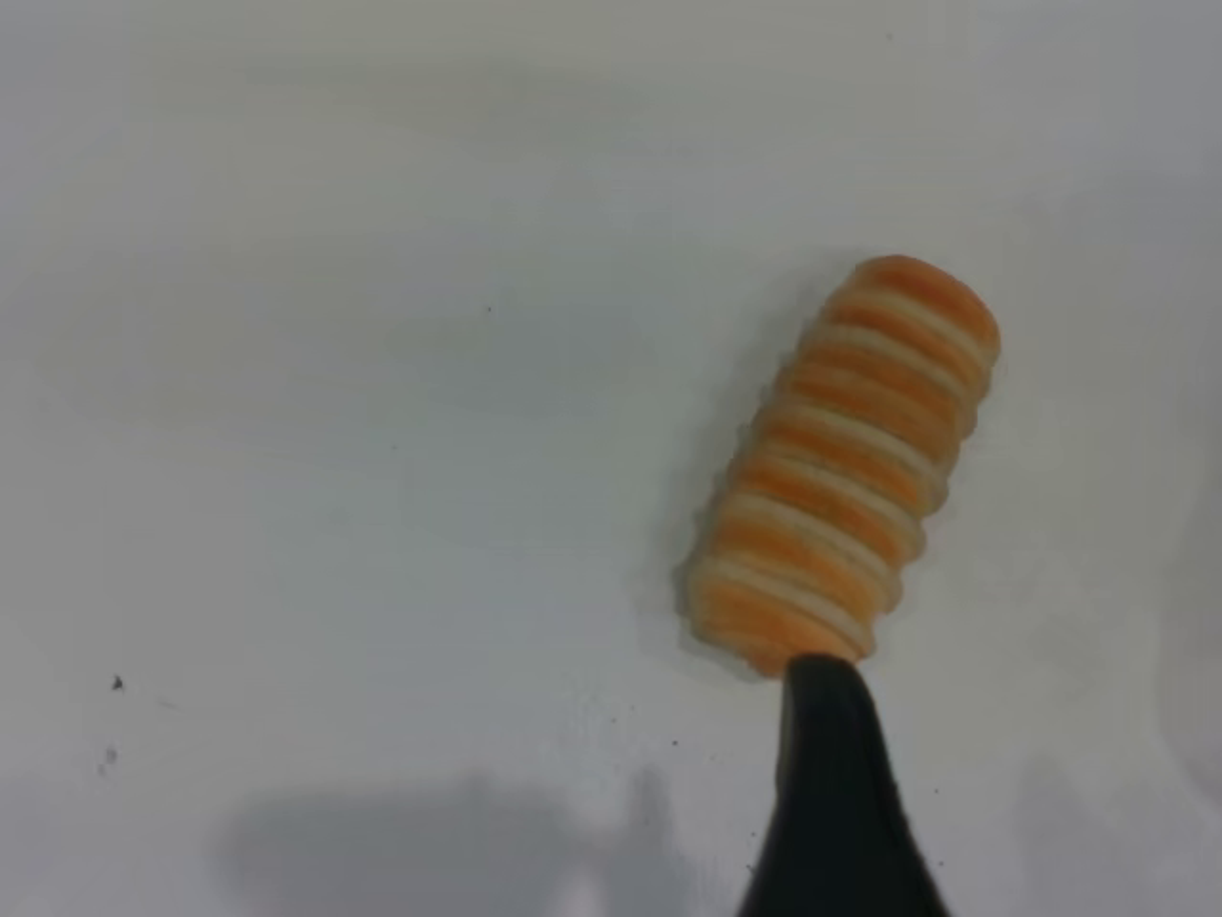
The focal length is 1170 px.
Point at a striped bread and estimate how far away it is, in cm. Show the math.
Position in the image: (842, 469)
Endpoints: (753, 664), (941, 271)
Size in pixels = sqrt((941 - 753)^2 + (664 - 271)^2) = 436 px
Actual size ≈ 11.8 cm
Depth = focal length * actual size / size in pixels = 1170 * 11.8 / 436 = 31.7 cm
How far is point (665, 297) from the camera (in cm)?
37.8
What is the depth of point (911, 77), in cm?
40.4
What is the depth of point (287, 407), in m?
0.35
